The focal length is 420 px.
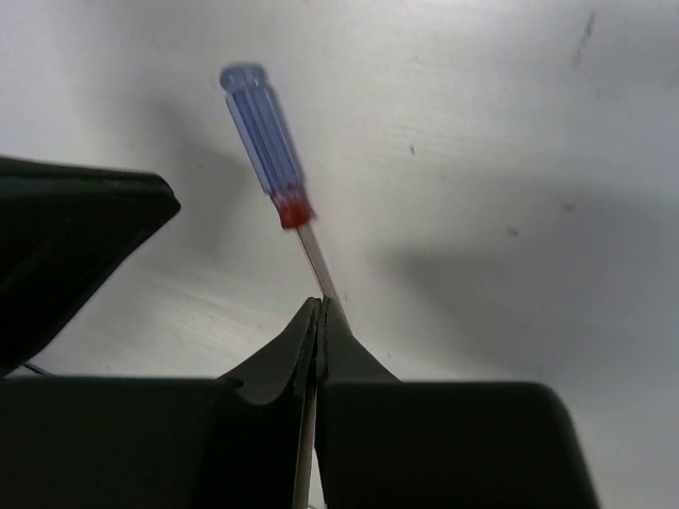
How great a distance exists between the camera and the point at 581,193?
0.148m

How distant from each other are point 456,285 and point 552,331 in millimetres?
45

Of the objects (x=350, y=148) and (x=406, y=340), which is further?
(x=406, y=340)

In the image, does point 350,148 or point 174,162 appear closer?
point 350,148

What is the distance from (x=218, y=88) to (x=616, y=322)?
198 mm

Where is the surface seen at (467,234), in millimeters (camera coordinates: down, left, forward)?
(-11, -53, 174)

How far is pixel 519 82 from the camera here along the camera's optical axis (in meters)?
0.138

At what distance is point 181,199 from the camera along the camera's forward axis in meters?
0.234

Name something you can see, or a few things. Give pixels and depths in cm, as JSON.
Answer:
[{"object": "blue-handled screwdriver", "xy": [266, 139], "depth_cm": 18.5}]

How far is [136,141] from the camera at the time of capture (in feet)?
0.738

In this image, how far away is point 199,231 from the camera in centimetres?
24.1

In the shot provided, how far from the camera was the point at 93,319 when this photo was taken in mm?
353

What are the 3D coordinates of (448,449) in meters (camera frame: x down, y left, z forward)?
(0.014, -0.008, 0.031)

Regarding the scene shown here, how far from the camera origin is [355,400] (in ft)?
0.109

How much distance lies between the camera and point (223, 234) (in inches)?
9.21

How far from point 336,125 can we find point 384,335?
0.365 feet

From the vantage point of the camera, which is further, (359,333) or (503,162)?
(359,333)

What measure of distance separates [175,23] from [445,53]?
118 mm
